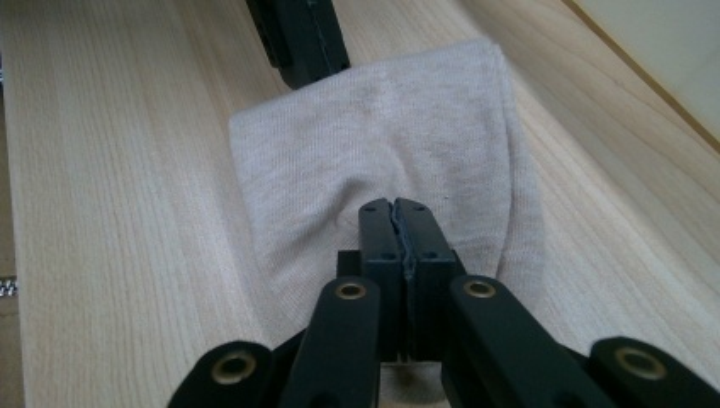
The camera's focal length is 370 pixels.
| lens-to-cloth at (382, 128) distance (centimetres) | 11.2 |
| camera depth of the spot at pixel (85, 45) (centimetres) | 17.1 |
| camera proximity the spot at pixel (393, 325) vs the spot at pixel (196, 136) | spot at pixel (393, 325) |
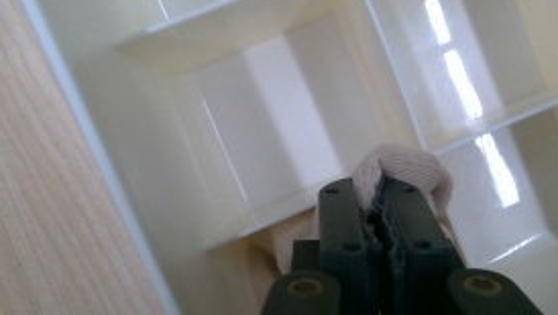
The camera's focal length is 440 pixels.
| lens-to-spot at pixel (426, 11) distance (centimetres) | 15.9 |
| camera depth of the spot at pixel (196, 159) (centimetres) | 15.6 |
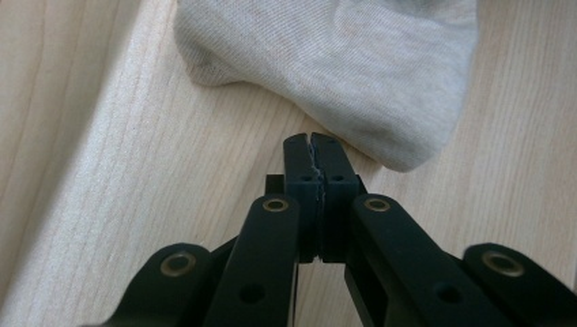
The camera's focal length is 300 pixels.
| lens-to-cloth at (340, 61) distance (centimetres) | 8.9 |
| camera depth of the spot at pixel (536, 151) (centimetres) | 12.6 |
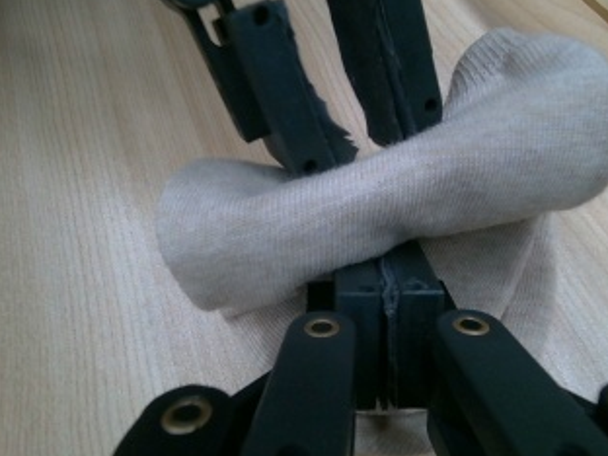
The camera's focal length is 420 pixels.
| lens-to-sock at (464, 160) distance (centimetres) | 6.4 |
| camera depth of the spot at pixel (262, 191) (centimetres) | 7.2 |
